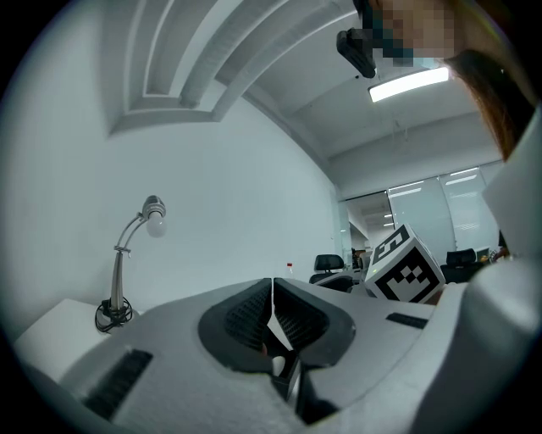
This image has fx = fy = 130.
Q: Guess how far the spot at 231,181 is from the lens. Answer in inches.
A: around 28.9in
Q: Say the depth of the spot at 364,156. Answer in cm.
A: around 230.3cm
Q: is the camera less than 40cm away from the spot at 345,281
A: yes
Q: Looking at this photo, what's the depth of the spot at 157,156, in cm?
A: around 45.1cm
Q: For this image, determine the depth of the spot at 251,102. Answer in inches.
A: around 47.4in
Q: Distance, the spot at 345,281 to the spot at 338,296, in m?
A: around 0.146m
